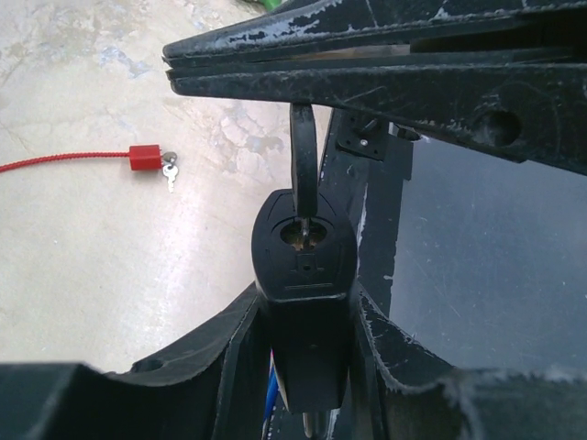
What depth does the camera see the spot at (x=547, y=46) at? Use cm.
I'd say 6.9 centimeters.
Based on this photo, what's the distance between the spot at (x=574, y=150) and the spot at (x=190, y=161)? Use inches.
About 17.2 inches apart.
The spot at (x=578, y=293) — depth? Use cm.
Maybe 52.5 centimeters.
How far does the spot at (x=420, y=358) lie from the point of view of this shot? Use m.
I'd estimate 0.070 meters.
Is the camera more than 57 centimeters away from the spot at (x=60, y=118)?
No
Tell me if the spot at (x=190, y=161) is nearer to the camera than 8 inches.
No
